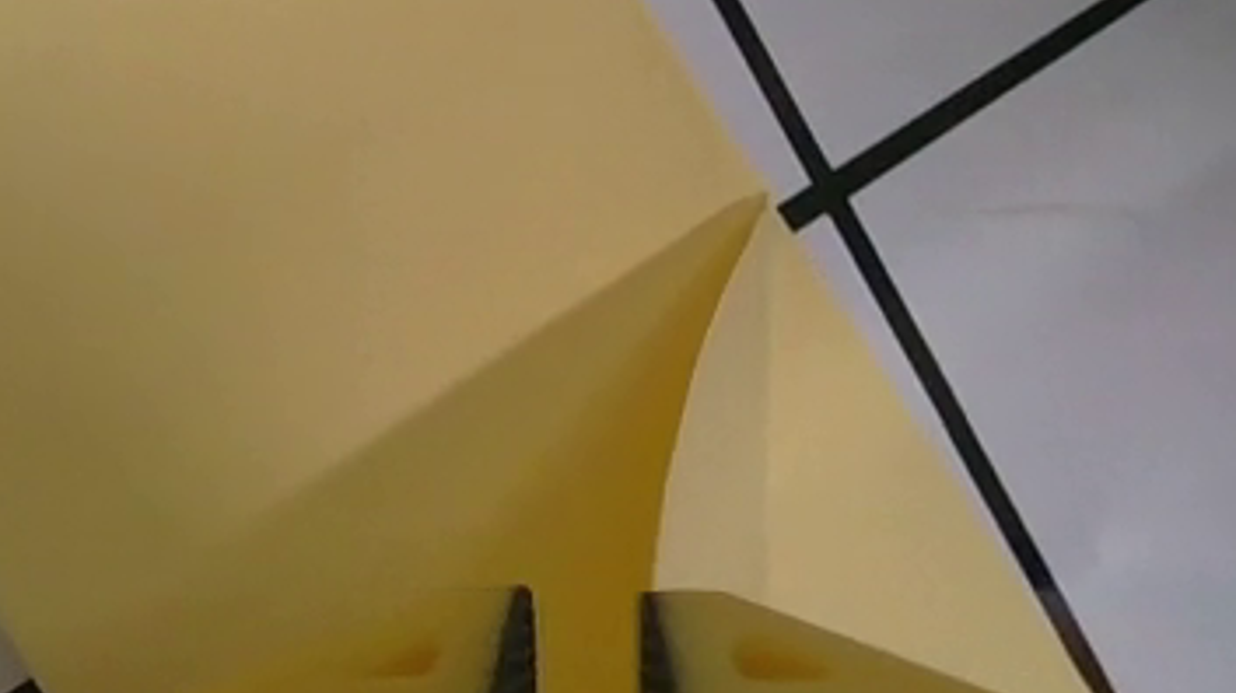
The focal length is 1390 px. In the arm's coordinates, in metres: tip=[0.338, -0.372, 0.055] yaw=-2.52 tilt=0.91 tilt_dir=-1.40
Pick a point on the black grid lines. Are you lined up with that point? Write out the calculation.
Black grid lines: at (1066, 40)
Where the gripper would land, going straight down: (357, 646)
Error right in the picture ≈ 0.103 m
Error up in the picture ≈ 0.081 m
Picture right, in the arm's axes = (cos(yaw), sin(yaw)) = (cos(-2.52), sin(-2.52)) = (-0.813, -0.582)
Picture up, in the arm's axes = (-sin(yaw), cos(yaw)) = (0.582, -0.813)
Move = error right × picture right + error up × picture up = 0.103 × (-0.813, -0.582) + 0.081 × (0.582, -0.813) = (-0.037, -0.126) m
New position = tip + move = (0.338, -0.372) + (-0.037, -0.126) = (0.301, -0.498) m
Distance to move = √((-0.037)² + (-0.126)²) = 0.131 m
Lined up (within 0.02 m)? 0.131 ≥ 0.02, so no
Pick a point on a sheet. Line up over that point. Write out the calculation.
Sheet: at (120, 40)
Where the gripper would land, going straight down: (357, 646)
Error right in the picture ≈ -0.027 m
Error up in the picture ≈ 0.056 m
Picture right, in the arm's axes = (cos(yaw), sin(yaw)) = (cos(-2.52), sin(-2.52)) = (-0.813, -0.582)
Picture up, in the arm's axes = (-sin(yaw), cos(yaw)) = (0.582, -0.813)
Move = error right × picture right + error up × picture up = -0.027 × (-0.813, -0.582) + 0.056 × (0.582, -0.813) = (0.055, -0.030) m
New position = tip + move = (0.338, -0.372) + (0.055, -0.030) = (0.393, -0.402) m
Distance to move = √(0.055² + (-0.030)²) = 0.063 m
Lined up before moving (within 0.02 m)? 0.063 ≥ 0.02, so no
